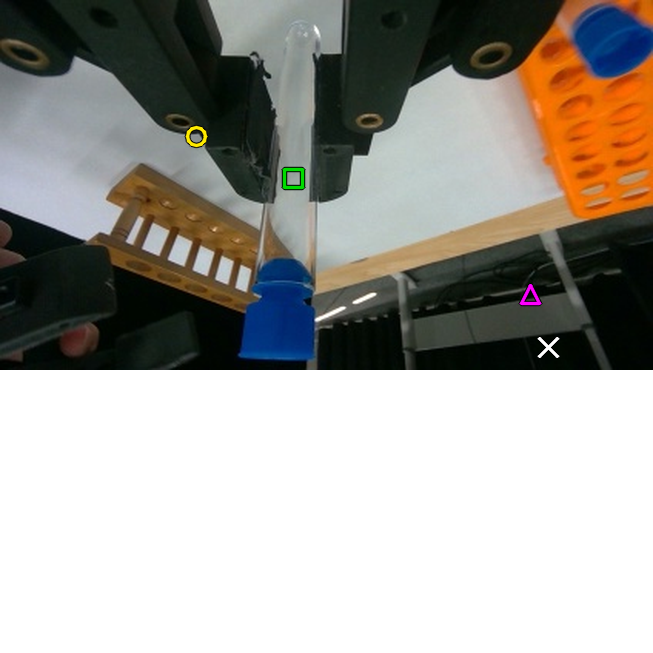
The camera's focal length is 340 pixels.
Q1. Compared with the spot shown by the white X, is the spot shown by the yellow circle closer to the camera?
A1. yes

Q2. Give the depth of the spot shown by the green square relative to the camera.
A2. 7.7 centimetres

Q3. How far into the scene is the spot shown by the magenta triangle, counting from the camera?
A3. 183.4 centimetres

